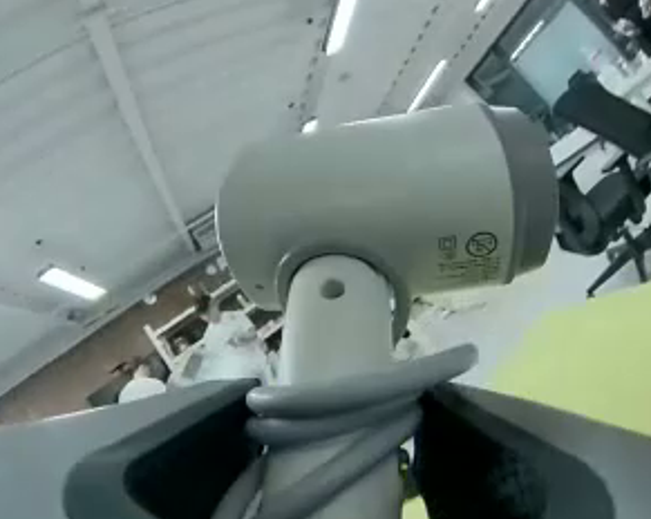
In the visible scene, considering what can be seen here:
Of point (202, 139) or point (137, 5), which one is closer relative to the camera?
point (137, 5)

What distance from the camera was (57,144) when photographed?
1986mm

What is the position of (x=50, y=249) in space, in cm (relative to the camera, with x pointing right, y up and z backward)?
(-272.5, 3.1, -286.5)

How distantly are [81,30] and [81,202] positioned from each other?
5.548 feet

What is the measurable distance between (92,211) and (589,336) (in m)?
3.650

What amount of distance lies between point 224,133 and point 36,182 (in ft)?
6.068

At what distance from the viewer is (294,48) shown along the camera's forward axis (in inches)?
110.07

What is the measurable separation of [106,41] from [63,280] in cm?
233.7

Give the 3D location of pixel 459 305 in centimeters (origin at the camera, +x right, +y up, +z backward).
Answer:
(136.9, -49.0, -334.5)

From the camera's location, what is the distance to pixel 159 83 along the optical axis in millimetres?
2199

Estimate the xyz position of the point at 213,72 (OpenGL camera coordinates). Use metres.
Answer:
(-0.934, 1.507, -2.451)

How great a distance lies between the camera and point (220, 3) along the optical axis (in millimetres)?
1876

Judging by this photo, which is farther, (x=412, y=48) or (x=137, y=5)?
(x=412, y=48)

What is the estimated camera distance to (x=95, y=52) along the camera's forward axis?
1609 millimetres

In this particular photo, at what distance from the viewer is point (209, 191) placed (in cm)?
418.3

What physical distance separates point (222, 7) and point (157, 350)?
3.817 meters

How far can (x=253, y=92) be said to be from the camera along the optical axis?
3.043 m

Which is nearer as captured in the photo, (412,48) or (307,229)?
(307,229)

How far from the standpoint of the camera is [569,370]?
1.459 ft

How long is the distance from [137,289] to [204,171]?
2.050 m

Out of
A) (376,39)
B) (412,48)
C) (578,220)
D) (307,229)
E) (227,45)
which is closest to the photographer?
(307,229)

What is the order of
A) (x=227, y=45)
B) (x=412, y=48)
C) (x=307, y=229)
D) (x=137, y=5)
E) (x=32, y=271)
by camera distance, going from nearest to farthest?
(x=307, y=229)
(x=137, y=5)
(x=227, y=45)
(x=32, y=271)
(x=412, y=48)

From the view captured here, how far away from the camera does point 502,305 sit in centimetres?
256.4
